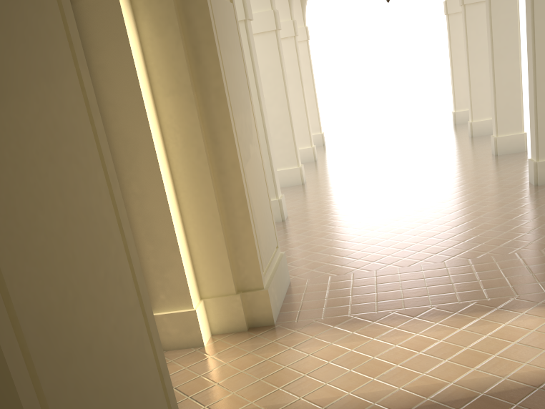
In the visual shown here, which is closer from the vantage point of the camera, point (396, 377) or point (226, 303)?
point (396, 377)

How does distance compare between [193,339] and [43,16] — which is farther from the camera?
[193,339]

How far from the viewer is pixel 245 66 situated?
7758 millimetres

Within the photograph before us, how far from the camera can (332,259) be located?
29.5 ft

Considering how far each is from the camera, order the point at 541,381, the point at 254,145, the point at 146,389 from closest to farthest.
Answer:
the point at 146,389 < the point at 541,381 < the point at 254,145

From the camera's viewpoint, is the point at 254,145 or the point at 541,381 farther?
the point at 254,145

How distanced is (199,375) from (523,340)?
3065mm

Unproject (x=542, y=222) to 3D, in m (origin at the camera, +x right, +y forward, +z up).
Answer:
(3.91, 8.97, -0.24)

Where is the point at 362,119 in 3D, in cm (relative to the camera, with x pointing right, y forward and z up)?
(437, 3120, 408)

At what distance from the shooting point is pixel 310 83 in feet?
74.9

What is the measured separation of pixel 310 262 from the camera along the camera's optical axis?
9.08 meters

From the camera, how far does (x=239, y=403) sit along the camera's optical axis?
5.26 m

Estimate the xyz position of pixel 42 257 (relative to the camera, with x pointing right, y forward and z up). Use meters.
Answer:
(-0.96, 2.68, -0.23)

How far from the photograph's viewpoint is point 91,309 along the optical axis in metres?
3.00

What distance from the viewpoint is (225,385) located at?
566 cm

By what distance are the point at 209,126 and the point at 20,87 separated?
12.7 feet

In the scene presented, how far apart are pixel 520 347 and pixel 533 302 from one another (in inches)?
41.9

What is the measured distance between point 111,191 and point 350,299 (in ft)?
14.3

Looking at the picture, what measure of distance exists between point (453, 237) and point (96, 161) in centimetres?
668

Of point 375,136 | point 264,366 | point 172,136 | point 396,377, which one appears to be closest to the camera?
point 396,377

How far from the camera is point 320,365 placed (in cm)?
570

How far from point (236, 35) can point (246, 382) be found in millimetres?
3969

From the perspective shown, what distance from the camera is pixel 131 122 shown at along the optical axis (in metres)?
6.30
